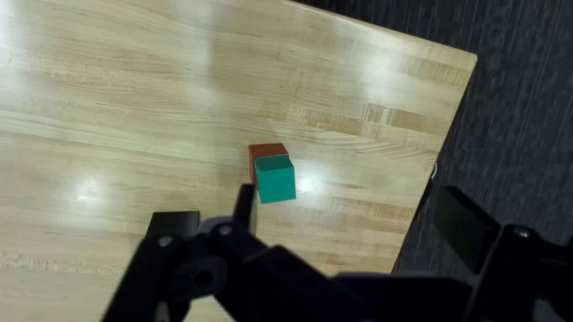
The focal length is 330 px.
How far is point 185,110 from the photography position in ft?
1.446

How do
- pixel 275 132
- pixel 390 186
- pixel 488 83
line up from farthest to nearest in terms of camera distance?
pixel 488 83 > pixel 390 186 > pixel 275 132

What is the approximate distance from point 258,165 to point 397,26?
127.1 cm

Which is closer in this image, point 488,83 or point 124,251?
point 124,251

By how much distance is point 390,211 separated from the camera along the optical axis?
0.558 metres

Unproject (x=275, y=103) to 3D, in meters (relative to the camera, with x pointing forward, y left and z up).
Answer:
(0.460, 0.016, 0.081)

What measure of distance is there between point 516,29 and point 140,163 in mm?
1761

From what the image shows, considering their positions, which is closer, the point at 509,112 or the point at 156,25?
the point at 156,25

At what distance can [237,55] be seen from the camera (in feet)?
1.408

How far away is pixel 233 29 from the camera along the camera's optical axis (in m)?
0.418

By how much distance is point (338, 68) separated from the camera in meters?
0.458

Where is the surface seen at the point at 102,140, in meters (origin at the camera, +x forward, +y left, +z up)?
(0.436, 0.245, 0.028)

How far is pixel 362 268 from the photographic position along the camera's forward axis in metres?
0.591

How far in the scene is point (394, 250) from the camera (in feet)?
1.935

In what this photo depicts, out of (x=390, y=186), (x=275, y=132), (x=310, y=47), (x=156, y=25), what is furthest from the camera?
(x=390, y=186)

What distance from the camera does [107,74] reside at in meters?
0.410

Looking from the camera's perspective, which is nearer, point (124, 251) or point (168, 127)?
point (168, 127)

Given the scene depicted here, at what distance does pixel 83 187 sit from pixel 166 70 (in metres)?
0.201

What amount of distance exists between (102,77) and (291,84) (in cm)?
24.0

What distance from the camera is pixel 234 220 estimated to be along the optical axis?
0.407ft

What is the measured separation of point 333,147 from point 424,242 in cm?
159.7

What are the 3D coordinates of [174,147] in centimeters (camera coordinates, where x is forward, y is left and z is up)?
(45.6, 15.6, 2.0)

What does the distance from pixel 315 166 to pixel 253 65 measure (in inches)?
6.86
